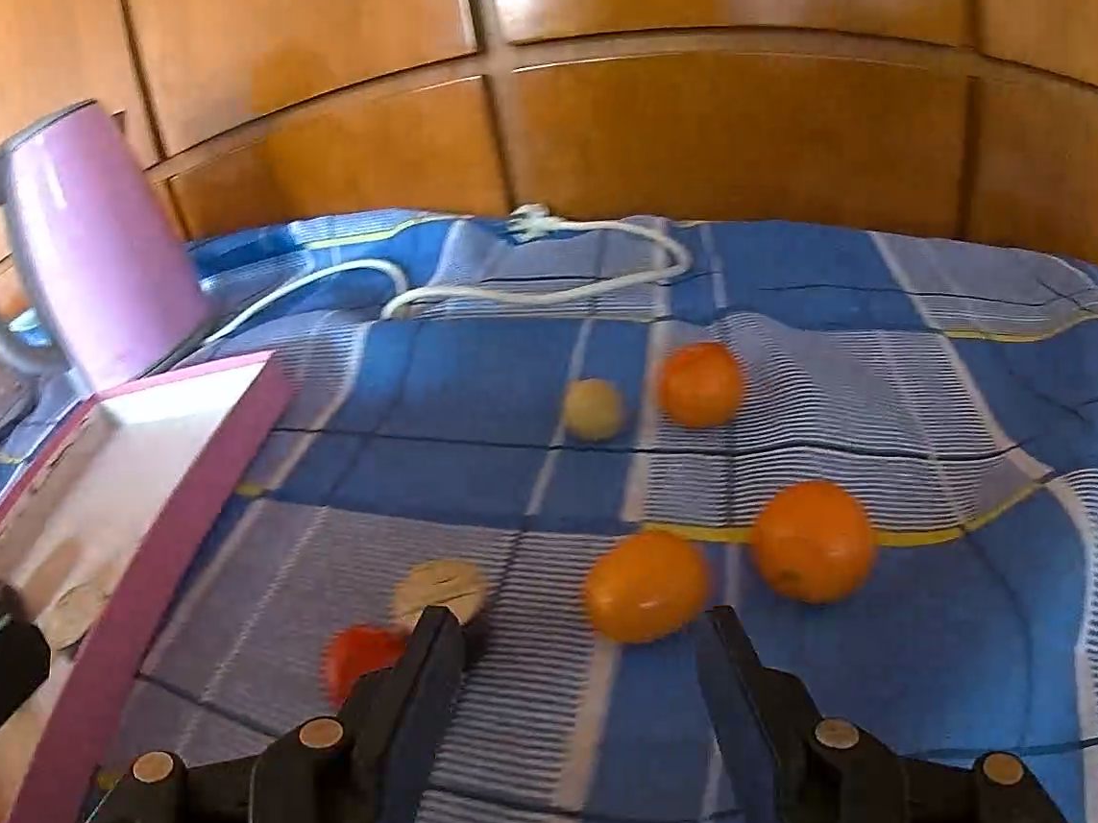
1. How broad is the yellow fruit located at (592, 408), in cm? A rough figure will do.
approximately 3 cm
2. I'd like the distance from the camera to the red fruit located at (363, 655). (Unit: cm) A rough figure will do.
approximately 16 cm
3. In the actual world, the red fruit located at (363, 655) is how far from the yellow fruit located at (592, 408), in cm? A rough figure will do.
approximately 14 cm
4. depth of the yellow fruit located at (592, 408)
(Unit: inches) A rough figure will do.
approximately 10 in
